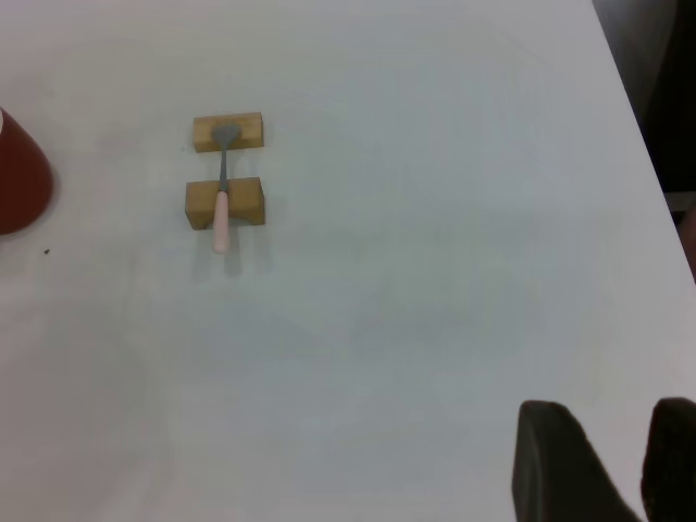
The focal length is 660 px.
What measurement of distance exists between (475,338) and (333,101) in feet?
0.91

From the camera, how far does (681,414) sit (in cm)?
11.6

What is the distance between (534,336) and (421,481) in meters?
0.14

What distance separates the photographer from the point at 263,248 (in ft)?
1.83

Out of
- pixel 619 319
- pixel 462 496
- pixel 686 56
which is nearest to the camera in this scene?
pixel 462 496

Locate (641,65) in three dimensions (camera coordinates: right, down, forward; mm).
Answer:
(535, -360, 1196)

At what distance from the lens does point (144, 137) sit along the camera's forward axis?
62.3 cm

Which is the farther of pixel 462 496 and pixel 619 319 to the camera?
pixel 619 319

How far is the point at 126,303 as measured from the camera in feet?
1.75

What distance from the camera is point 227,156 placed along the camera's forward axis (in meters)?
0.61

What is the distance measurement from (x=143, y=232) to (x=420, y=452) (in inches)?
11.60

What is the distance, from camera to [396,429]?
0.47 m

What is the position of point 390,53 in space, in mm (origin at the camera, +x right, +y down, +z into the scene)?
(49, -216, 674)

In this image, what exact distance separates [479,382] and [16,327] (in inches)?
14.16

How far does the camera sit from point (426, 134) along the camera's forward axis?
618 millimetres

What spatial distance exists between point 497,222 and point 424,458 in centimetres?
21.3

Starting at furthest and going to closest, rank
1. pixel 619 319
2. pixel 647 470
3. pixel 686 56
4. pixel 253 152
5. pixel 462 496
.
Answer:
pixel 686 56 > pixel 253 152 > pixel 619 319 > pixel 462 496 > pixel 647 470

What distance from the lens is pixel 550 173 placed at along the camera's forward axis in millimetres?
591

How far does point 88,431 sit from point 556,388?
34.0 centimetres

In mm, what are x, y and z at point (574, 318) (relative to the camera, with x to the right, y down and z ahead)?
(181, 40, 517)

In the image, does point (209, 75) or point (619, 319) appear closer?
point (619, 319)

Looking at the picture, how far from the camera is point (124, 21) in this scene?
2.320 ft

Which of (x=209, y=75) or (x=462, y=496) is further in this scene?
(x=209, y=75)
